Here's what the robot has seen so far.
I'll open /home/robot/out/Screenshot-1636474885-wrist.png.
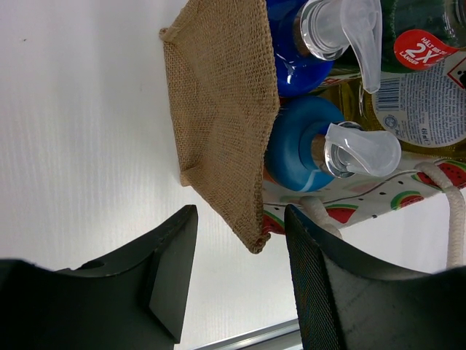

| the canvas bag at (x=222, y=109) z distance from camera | 19.7 cm |
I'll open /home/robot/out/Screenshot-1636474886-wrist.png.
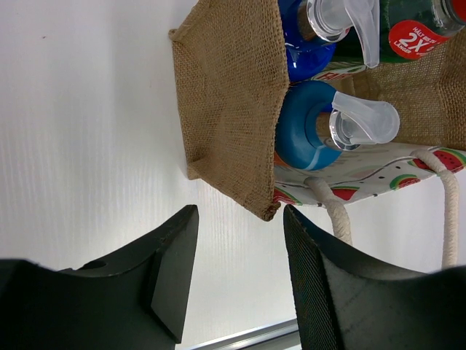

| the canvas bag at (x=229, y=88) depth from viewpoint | 20.4 cm |
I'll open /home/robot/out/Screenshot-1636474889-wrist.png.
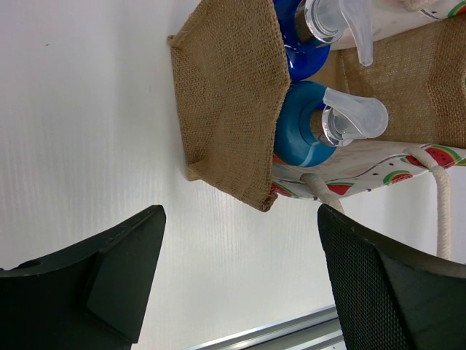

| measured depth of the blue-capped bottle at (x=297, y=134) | 17.2 cm |
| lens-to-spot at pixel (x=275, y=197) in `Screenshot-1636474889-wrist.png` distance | 15.3 cm |
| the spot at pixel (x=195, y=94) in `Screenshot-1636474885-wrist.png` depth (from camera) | 22.4 cm |
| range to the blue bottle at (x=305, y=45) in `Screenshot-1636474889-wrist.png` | 16.0 cm |
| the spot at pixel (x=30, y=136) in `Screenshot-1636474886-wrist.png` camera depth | 22.3 cm |
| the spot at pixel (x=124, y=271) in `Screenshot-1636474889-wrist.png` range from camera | 10.1 cm |
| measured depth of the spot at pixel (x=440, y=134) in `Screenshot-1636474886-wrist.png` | 24.5 cm |
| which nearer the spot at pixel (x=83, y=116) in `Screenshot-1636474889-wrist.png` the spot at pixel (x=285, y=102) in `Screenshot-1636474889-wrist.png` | the spot at pixel (x=285, y=102) in `Screenshot-1636474889-wrist.png` |
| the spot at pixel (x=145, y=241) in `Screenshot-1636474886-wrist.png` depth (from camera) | 9.6 cm |
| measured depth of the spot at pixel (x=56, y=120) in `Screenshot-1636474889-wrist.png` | 23.9 cm |
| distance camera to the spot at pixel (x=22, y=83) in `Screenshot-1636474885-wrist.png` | 20.9 cm |
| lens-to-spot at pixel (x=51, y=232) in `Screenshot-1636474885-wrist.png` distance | 23.4 cm |
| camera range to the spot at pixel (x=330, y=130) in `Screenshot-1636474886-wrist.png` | 14.8 cm |
